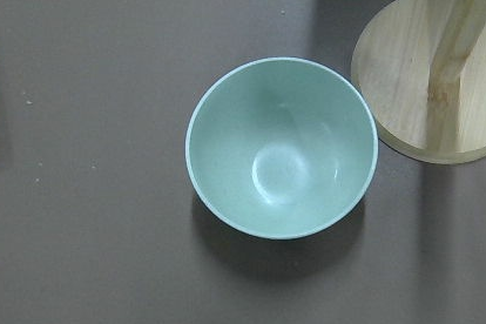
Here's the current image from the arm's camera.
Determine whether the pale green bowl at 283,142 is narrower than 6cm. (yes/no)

no

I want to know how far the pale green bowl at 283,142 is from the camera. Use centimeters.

43cm

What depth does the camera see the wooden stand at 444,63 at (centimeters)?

41cm

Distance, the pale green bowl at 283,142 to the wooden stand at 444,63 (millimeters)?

135mm

